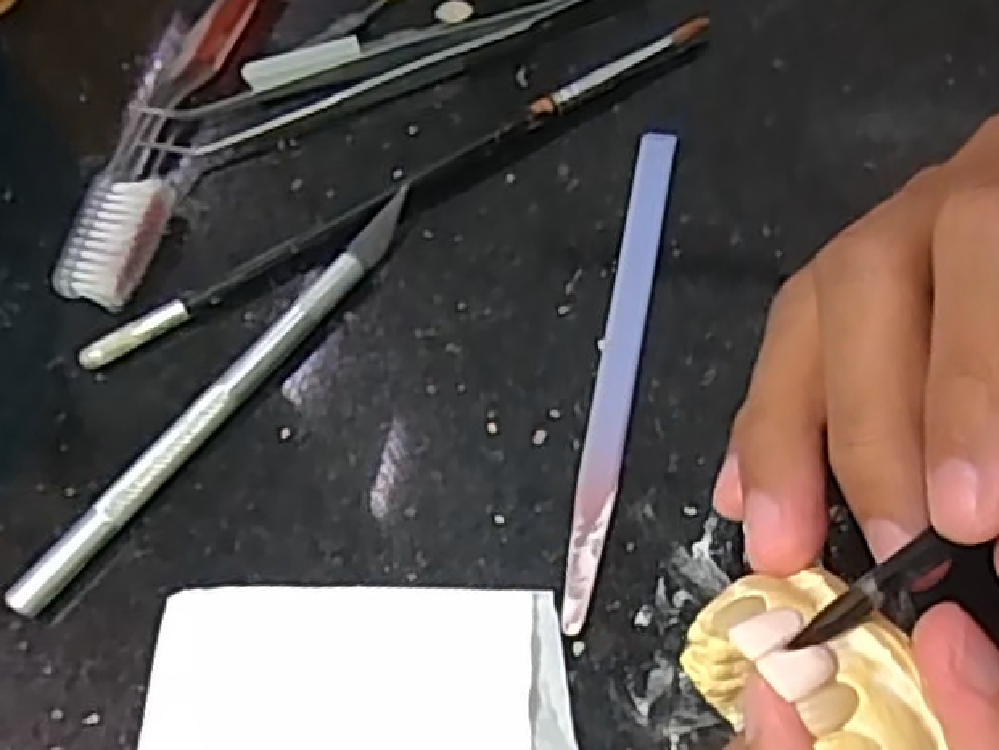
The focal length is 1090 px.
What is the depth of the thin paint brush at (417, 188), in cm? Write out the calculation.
Edge pixels: (79, 368), (708, 25)
Physical size across the view ≈ 19.1 cm
Size in pixels = √((708 - 79)² + (368 - 25)²) = 716 px
Depth = focal length · physical size / size in pixels = 1090 · 19.1 / 716 = 29.1 cm
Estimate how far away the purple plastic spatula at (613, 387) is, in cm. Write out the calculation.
Edge pixels: (660, 134), (569, 640)
Physical size across the view ≈ 12.7 cm
Size in pixels = √((660 - 569)² + (640 - 134)²) = 514 px
Depth = focal length · physical size / size in pixels = 1090 · 12.7 / 514 = 26.9 cm
